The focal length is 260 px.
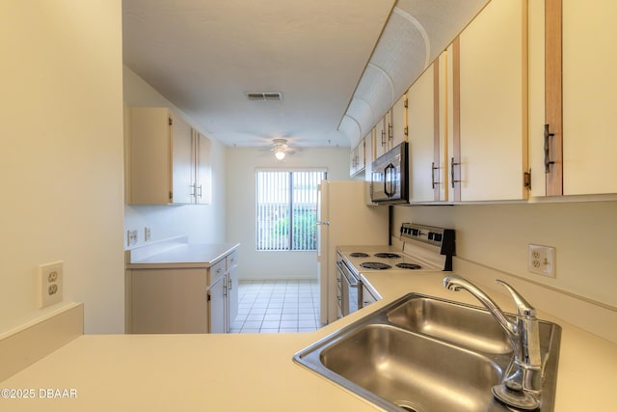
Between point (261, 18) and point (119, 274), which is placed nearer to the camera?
point (119, 274)

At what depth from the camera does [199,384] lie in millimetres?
640

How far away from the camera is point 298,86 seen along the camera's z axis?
7.88 feet

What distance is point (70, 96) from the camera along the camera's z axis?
866 millimetres

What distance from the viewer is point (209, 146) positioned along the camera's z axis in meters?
3.10

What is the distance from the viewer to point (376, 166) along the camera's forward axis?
2.40 meters

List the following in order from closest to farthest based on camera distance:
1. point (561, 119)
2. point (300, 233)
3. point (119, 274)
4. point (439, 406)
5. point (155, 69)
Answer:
point (561, 119), point (439, 406), point (119, 274), point (155, 69), point (300, 233)

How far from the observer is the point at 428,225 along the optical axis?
2.17 meters

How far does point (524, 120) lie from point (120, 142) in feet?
5.05

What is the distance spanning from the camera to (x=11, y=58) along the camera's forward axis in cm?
68

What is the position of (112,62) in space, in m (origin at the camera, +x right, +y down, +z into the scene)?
(-0.79, -0.58, 1.06)

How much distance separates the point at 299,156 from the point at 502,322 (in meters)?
4.40

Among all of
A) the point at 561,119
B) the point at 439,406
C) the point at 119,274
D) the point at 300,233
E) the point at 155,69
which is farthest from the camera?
the point at 300,233

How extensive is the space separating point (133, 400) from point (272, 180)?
450 cm

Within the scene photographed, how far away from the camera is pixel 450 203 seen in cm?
131

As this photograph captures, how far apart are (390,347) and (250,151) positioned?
14.4ft

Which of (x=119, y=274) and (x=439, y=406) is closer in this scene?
(x=439, y=406)

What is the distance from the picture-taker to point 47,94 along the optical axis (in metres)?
0.78

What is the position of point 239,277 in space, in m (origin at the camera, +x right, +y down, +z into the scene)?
(-1.26, 1.30, 4.79)

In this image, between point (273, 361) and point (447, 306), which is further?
point (447, 306)

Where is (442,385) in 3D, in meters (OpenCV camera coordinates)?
(0.46, 0.62, 0.90)

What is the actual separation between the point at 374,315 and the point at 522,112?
2.96 feet

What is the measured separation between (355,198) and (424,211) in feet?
3.02
